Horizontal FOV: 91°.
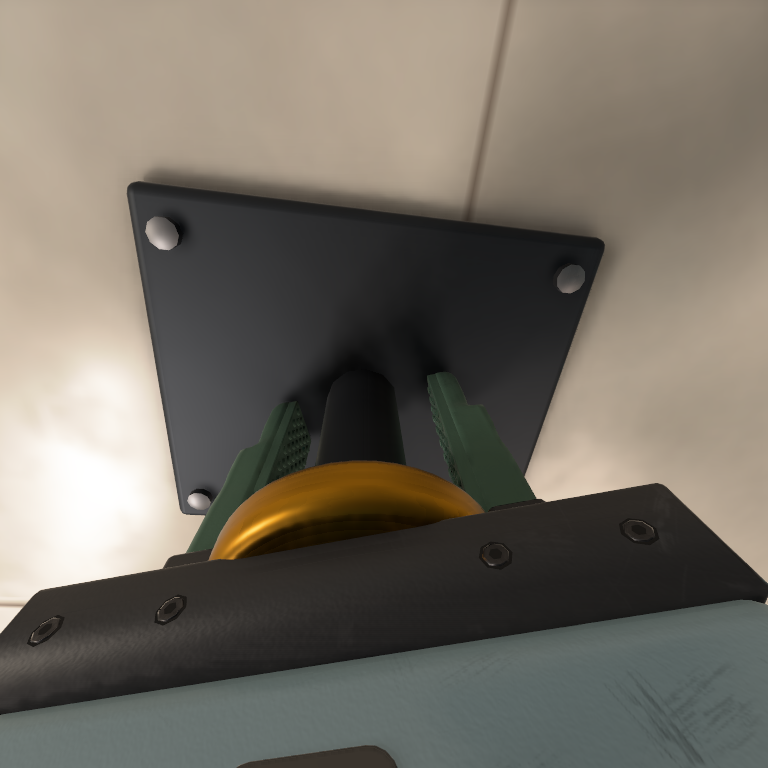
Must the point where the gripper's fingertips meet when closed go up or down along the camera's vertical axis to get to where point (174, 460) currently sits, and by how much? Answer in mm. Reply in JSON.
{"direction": "down", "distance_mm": 23}

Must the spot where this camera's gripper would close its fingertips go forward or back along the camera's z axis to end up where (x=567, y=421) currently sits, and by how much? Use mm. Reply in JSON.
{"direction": "forward", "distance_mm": 19}

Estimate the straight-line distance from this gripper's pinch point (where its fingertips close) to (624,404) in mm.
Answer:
116

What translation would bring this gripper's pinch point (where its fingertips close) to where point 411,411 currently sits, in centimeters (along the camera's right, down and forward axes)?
(1.8, 0.1, 0.4)

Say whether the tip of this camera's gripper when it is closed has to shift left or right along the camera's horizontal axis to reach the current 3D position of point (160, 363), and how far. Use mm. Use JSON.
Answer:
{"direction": "left", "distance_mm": 77}

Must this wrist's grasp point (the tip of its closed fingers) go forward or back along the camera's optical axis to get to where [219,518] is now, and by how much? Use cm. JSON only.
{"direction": "back", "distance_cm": 5.8}

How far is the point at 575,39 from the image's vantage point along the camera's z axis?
111mm

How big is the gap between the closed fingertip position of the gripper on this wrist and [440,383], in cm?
3.3

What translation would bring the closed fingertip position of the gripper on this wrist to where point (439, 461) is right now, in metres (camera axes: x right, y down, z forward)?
(0.032, 0.024, 0.016)

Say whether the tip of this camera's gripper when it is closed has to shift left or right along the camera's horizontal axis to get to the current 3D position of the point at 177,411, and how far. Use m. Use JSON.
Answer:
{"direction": "left", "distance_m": 0.076}

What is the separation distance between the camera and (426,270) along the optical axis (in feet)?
0.429

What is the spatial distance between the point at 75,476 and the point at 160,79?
6.44 inches

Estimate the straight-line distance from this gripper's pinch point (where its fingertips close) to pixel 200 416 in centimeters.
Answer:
6.7

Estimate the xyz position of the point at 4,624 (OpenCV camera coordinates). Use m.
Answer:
(-0.217, 0.138, 0.216)

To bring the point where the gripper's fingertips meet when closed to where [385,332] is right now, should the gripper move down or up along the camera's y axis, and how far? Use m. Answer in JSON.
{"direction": "up", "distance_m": 0.029}

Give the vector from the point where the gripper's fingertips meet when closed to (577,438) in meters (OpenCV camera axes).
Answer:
(0.097, 0.015, 0.024)

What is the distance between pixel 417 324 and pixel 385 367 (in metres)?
0.021

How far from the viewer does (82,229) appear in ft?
0.417

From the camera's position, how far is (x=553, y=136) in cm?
12.1

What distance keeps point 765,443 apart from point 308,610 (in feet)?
0.769
